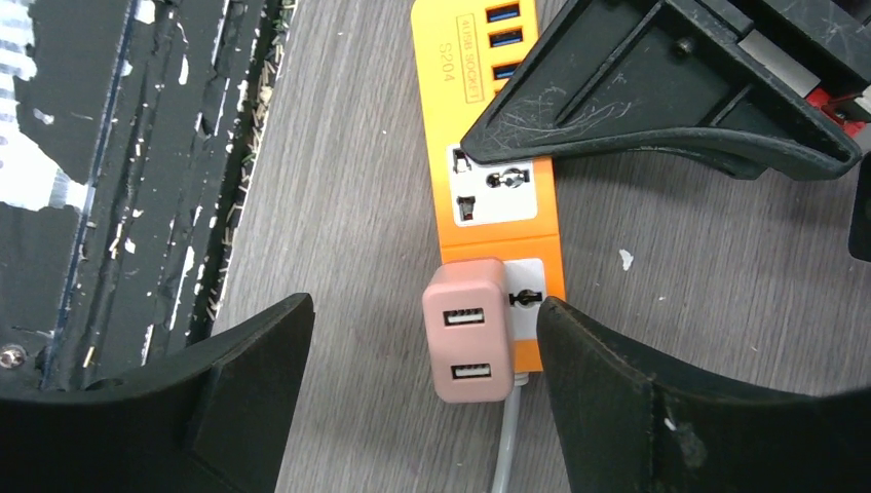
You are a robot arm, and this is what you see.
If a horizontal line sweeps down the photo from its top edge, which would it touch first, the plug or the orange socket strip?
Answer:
The orange socket strip
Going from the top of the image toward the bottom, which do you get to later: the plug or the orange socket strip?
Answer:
The plug
